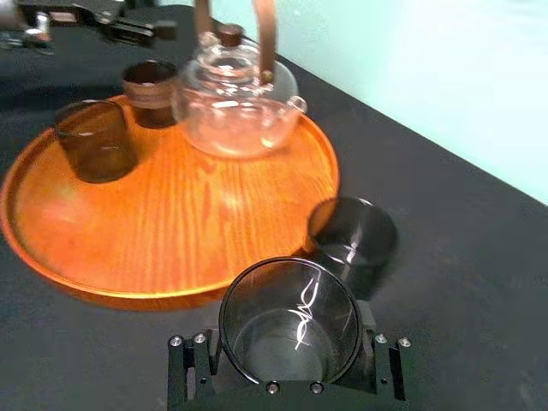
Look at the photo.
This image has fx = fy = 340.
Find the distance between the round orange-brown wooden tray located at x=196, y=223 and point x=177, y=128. Close to 0.166 m.
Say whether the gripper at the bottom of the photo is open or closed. The gripper is open, with its two jaws apart on either side of a glass cup.
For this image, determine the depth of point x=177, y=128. It's roughly 0.419 m from the lens.
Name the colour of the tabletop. Dark grey or black.
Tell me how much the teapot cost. Can't tell from the photo.
